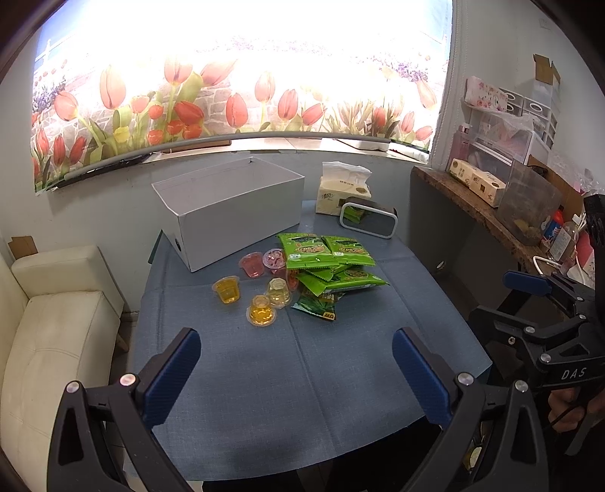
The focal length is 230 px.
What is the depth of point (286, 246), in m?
0.386
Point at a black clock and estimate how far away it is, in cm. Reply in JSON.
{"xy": [368, 218], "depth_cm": 53.1}
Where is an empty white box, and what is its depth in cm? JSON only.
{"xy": [230, 220], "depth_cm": 40.9}
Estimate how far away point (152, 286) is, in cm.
36.9
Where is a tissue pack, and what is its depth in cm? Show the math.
Pixel: (344, 193)
Edges: (318, 186), (371, 194)
Apparent span = √((371 − 318)² + (194 − 186)²) = 54 px
True span ≈ 13.8 cm
Depth = focal length × true span ÷ apparent span = 230 × 13.8 ÷ 54 = 58.8 cm
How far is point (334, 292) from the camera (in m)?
0.372
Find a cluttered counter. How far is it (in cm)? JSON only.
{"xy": [491, 220], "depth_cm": 49.9}
